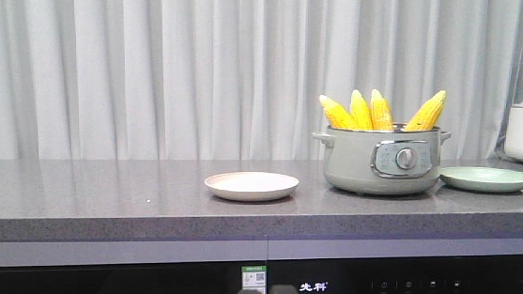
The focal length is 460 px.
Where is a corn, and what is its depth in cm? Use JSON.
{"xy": [423, 120], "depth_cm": 98.2}
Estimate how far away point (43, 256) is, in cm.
79.7
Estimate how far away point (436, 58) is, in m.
1.39
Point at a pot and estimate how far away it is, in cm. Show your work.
Position in the image: (382, 162)
Endpoints: (325, 159), (439, 159)
Size in pixels = 439 - 325 = 114 px
Actual size ≈ 22.8 cm
Distance = focal length * actual size / size in pixels = 460 * 22.8 / 114 = 92.0 cm
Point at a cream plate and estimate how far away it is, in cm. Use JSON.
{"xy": [459, 177], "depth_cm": 108.9}
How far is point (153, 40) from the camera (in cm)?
134.3
